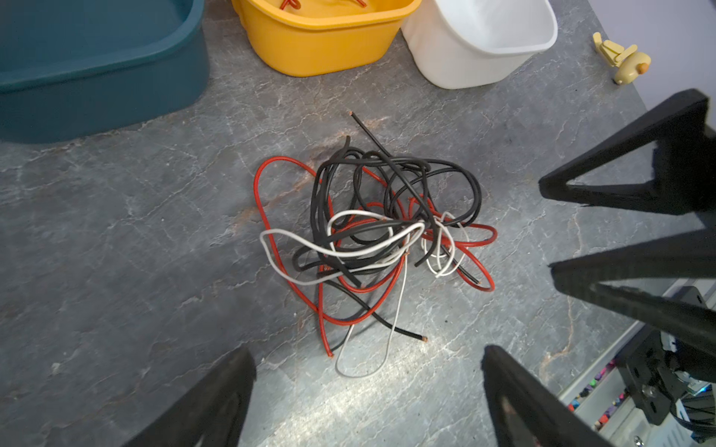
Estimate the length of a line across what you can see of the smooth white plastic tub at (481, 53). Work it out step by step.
Actual size ≈ 14.8 cm
Edges: (408, 44), (552, 44)
Size in pixels = 552 - 408 = 144 px
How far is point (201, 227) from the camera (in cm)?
18.4
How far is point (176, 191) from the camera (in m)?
0.184
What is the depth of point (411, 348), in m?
0.210
